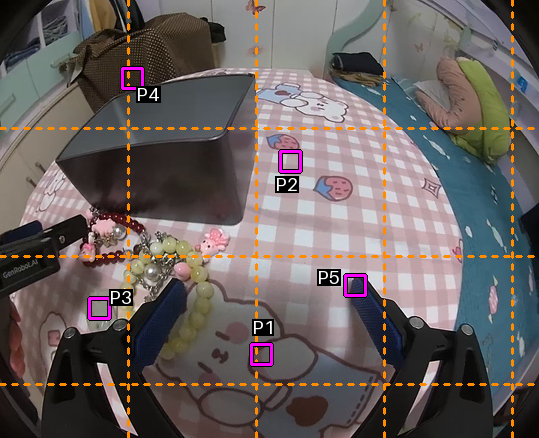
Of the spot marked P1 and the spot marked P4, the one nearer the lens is the spot marked P1.
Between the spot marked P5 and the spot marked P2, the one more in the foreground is the spot marked P5.
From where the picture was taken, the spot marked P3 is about 10.3 cm away.
